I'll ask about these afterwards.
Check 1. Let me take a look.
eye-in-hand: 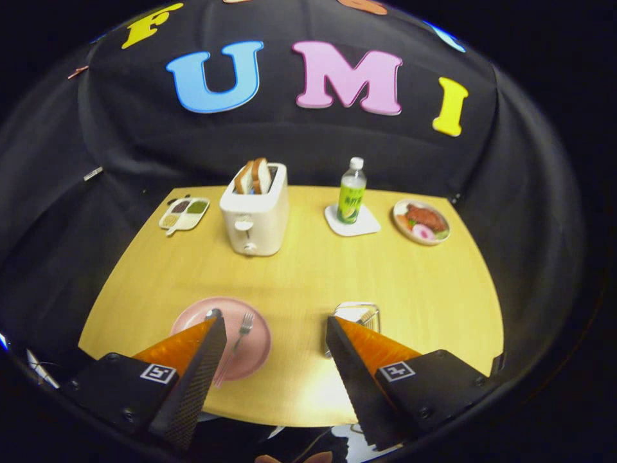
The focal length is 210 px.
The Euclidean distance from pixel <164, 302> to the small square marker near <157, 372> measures 17.1 inches.
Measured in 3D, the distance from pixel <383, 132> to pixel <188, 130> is 28.4 inches.
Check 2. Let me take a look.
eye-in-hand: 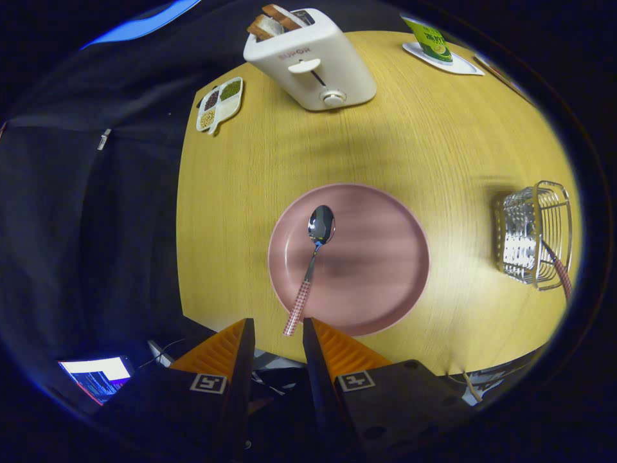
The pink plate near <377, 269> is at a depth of 9.7 inches.
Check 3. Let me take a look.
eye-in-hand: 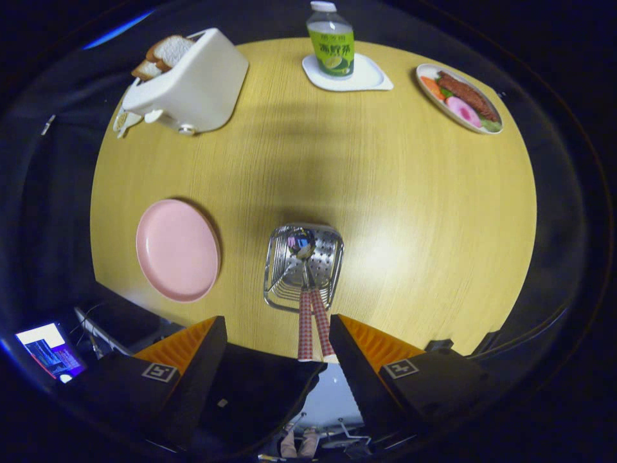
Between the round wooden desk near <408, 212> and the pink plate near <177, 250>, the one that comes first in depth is the round wooden desk.
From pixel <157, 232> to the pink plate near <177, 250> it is 2.5 inches.
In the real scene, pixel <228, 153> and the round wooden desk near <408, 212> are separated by 11.9 inches, point to point.
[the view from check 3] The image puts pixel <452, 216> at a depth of 10.6 inches.
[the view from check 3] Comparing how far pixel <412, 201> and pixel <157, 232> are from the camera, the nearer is pixel <412, 201>.
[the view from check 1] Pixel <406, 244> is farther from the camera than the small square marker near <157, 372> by 19.7 inches.
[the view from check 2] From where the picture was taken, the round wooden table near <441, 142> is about 8.3 inches away.
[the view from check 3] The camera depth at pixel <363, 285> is 11.5 inches.
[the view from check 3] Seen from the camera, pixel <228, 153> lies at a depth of 12.3 inches.
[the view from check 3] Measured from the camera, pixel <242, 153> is 12.2 inches away.
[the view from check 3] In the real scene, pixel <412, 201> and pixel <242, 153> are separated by 10.8 inches, point to point.
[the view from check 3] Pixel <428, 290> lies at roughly 11.0 inches from the camera.
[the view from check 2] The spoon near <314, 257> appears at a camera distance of 11.0 inches.
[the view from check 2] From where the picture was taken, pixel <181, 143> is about 29.1 inches away.
